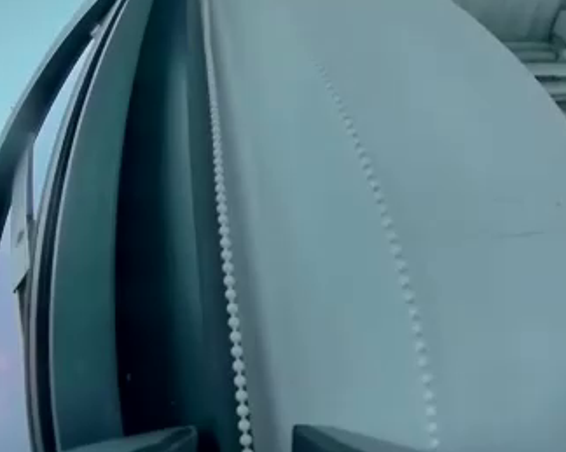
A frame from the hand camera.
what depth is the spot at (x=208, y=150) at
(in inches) About 6.7in
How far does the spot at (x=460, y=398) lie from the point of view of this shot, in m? About 0.090m
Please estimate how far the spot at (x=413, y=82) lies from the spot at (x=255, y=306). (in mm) About 171mm
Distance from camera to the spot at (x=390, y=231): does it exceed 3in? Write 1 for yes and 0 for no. 1
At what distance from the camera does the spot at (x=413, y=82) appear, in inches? About 6.5in
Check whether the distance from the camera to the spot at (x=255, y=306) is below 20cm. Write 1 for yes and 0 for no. 1
